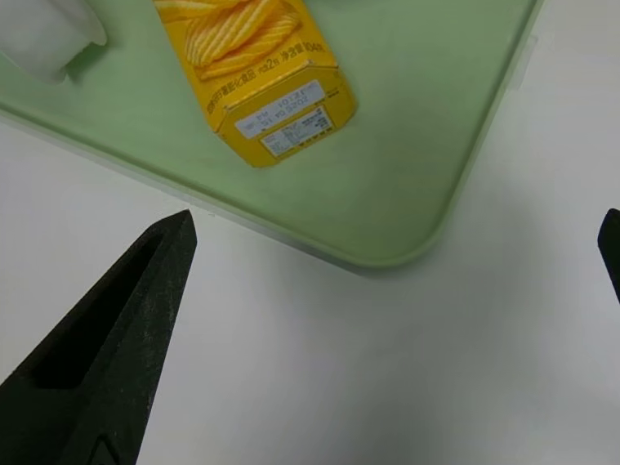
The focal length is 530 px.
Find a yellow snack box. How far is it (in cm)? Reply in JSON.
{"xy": [270, 88], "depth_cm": 21.4}
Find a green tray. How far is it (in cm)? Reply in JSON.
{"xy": [423, 20], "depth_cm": 27.1}
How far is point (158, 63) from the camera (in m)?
0.300
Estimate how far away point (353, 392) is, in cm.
24.3
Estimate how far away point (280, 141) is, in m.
0.251
